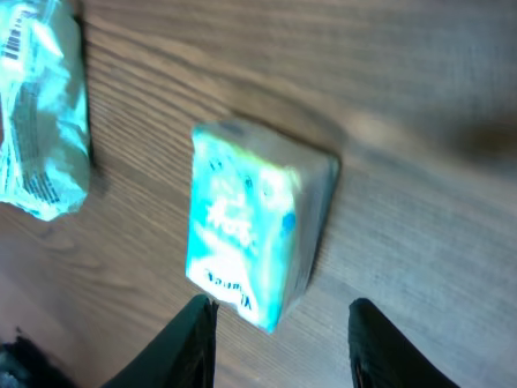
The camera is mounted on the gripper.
* **L/R of the teal packet at (22,29) w.r.t. gripper:** left
* **end effector lateral offset to the teal tissue pack at (263,176):** 0.009 meters to the left
* **gripper-frame vertical shift to the teal tissue pack at (263,176):** 0.023 meters up
* **forward gap from the gripper tips along the approach axis to the teal tissue pack at (263,176):** 0.035 meters
